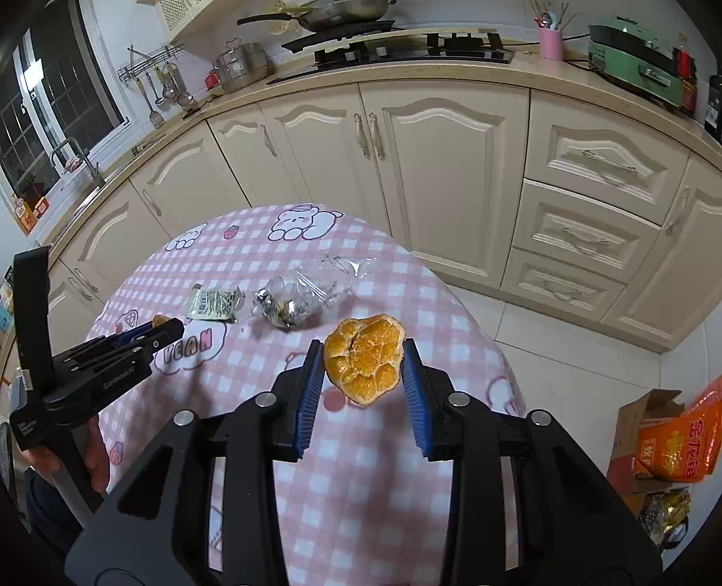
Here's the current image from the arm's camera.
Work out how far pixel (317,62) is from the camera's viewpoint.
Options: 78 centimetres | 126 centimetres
78 centimetres
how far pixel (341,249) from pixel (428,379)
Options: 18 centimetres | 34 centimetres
18 centimetres
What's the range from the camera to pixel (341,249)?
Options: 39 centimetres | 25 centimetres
25 centimetres
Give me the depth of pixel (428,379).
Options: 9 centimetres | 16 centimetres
9 centimetres
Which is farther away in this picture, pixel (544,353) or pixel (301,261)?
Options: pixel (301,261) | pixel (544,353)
pixel (544,353)
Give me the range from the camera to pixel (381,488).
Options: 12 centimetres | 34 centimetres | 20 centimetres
12 centimetres
